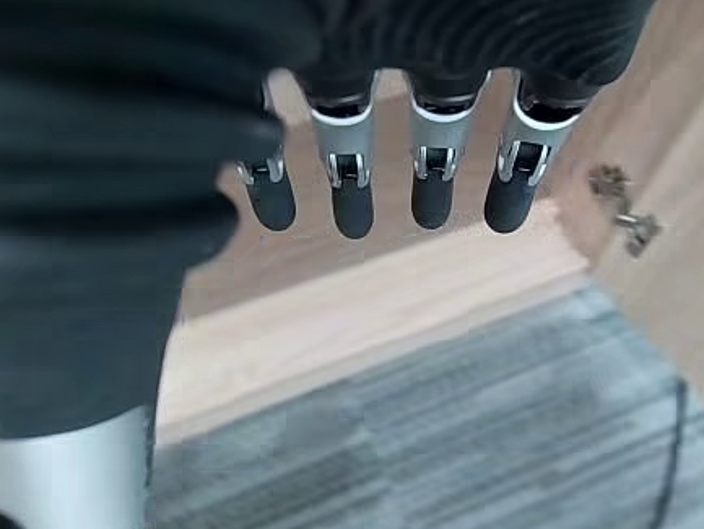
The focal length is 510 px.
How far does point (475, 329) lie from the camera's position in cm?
65.6

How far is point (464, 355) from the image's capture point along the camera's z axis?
63.8cm

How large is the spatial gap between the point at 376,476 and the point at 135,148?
0.572 m

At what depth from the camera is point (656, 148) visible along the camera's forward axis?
511 millimetres

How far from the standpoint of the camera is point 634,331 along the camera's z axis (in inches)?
25.98

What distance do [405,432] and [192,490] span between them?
0.254 meters

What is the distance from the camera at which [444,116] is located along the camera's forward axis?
0.447ft

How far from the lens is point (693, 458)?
1.907 ft

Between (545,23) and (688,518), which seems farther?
(688,518)

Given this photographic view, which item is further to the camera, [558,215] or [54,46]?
[558,215]

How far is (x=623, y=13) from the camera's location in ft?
0.249

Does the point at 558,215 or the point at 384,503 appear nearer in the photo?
the point at 384,503

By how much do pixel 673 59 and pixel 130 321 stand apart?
535 mm

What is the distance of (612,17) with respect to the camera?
7.6 centimetres

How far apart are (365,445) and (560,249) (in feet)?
1.098

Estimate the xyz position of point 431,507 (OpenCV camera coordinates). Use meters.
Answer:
(0.089, 0.272, 0.548)

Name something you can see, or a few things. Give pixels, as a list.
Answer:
- metal hinge [623,217]

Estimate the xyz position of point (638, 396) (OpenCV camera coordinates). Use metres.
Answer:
(0.346, 0.160, 0.617)
